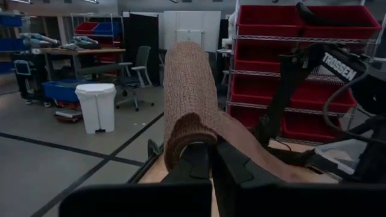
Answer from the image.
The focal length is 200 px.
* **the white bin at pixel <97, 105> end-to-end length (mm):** 660
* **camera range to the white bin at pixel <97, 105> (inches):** 97.8
